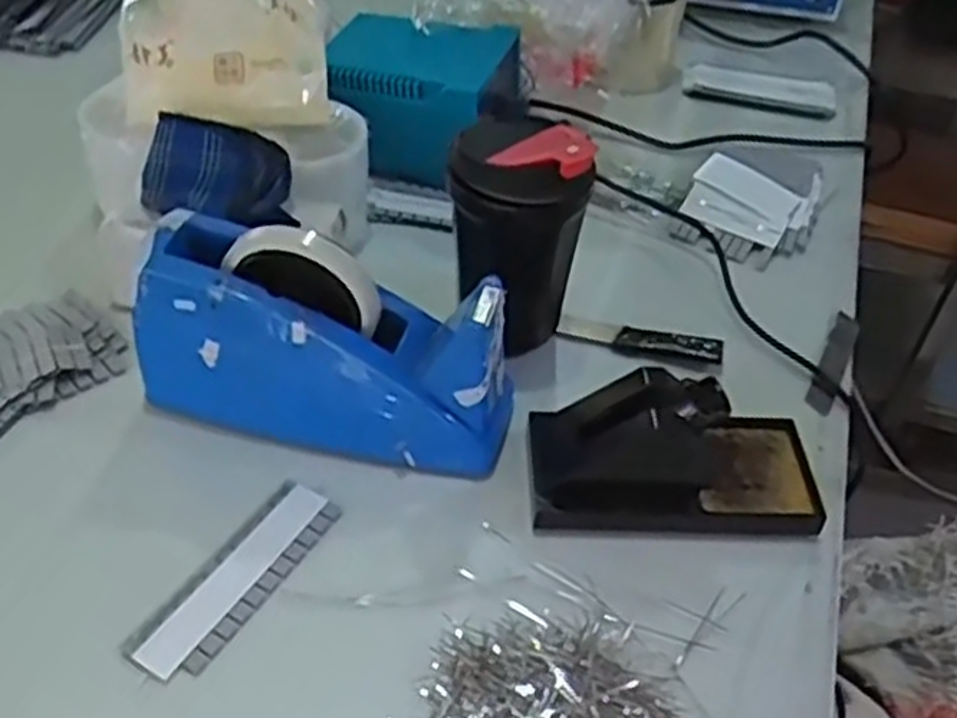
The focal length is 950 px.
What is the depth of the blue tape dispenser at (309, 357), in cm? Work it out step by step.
Edge pixels: (132, 310), (512, 390)
Physical size: about 22.0 cm
Apparent size = sqrt((512 - 132)^2 + (390 - 310)^2) = 388 px
Depth = focal length * physical size / apparent size = 950 * 22.0 / 388 = 53.9 cm
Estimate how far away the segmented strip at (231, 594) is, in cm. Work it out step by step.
Edge pixels: (324, 496), (148, 673)
Physical size: about 12.8 cm
Apparent size = sqrt((324 - 148)^2 + (673 - 496)^2) = 250 px
Depth = focal length * physical size / apparent size = 950 * 12.8 / 250 = 48.6 cm
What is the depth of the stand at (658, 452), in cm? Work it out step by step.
Edge pixels: (528, 448), (805, 454)
Physical size: about 15.4 cm
Apparent size = sqrt((805 - 528)^2 + (454 - 448)^2) = 277 px
Depth = focal length * physical size / apparent size = 950 * 15.4 / 277 = 52.8 cm
